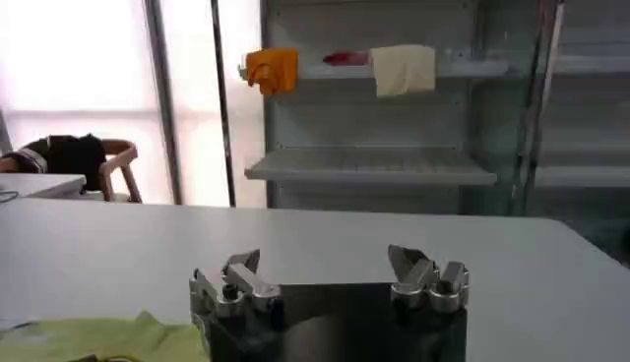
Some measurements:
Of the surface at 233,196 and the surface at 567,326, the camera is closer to the surface at 567,326.
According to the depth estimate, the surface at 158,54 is one thousand eight hundred eight millimetres from the camera.
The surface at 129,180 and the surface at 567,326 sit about one thousand eight hundred twenty millimetres from each other.
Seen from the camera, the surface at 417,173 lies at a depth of one thousand one hundred forty-eight millimetres.
